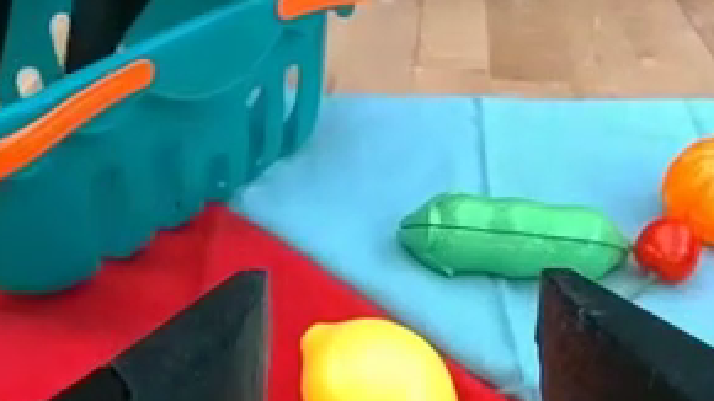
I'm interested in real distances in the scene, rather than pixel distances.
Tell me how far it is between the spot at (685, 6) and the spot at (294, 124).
Best guess: 34.5 centimeters.
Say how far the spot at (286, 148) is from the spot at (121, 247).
roughly 10.4 centimeters
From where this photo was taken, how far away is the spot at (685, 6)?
Approximately 57.5 centimeters.
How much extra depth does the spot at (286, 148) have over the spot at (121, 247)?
Something like 7.3 centimeters.
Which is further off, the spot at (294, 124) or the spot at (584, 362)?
The more distant is the spot at (294, 124).
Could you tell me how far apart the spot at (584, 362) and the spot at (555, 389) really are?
They're about 1.0 centimeters apart.
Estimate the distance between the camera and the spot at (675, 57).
Close to 50.2 centimeters.
